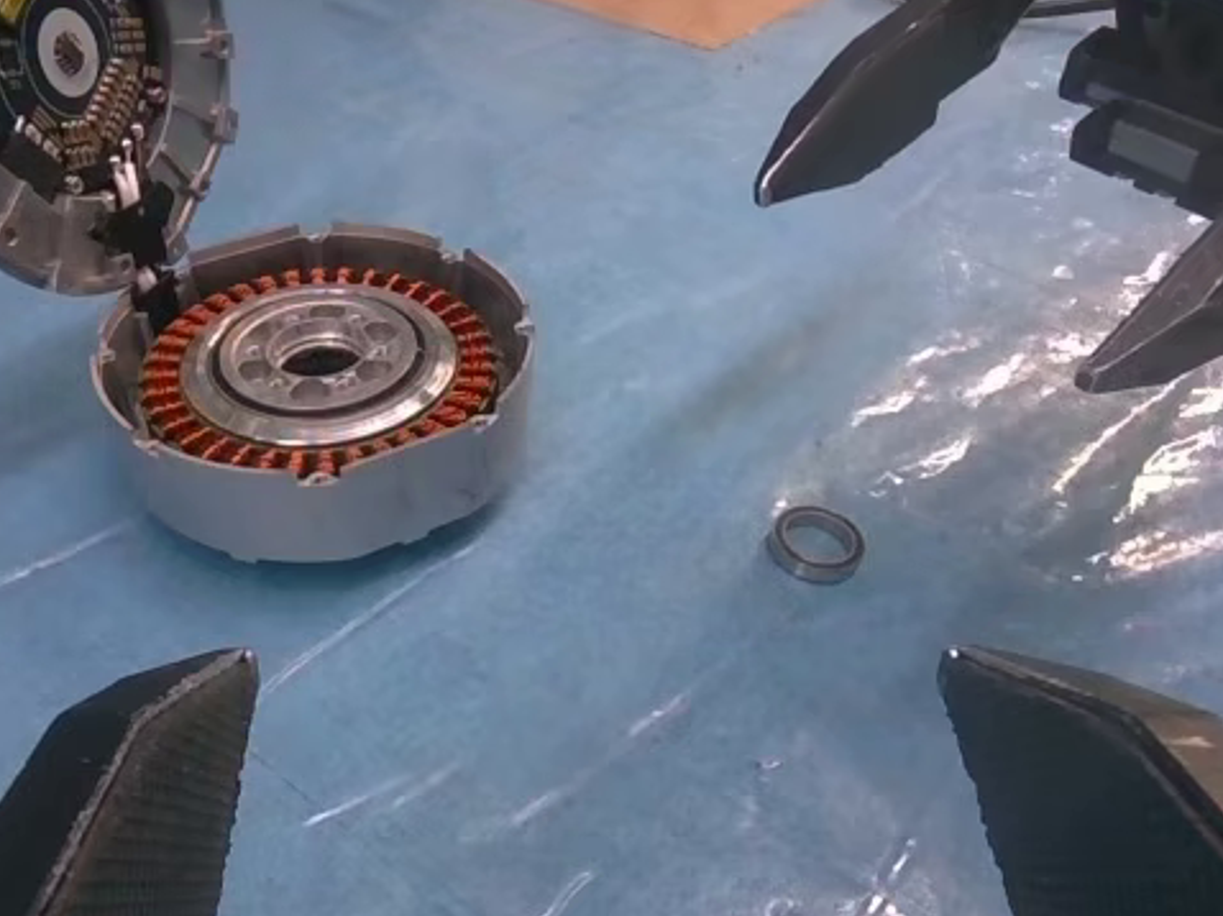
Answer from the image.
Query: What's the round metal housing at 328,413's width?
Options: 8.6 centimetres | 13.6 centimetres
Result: 8.6 centimetres
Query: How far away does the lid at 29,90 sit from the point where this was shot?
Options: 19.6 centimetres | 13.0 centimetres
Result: 19.6 centimetres
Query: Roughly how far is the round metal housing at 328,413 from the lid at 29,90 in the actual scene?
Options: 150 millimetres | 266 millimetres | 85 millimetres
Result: 85 millimetres
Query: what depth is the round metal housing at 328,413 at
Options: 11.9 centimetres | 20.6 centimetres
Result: 20.6 centimetres
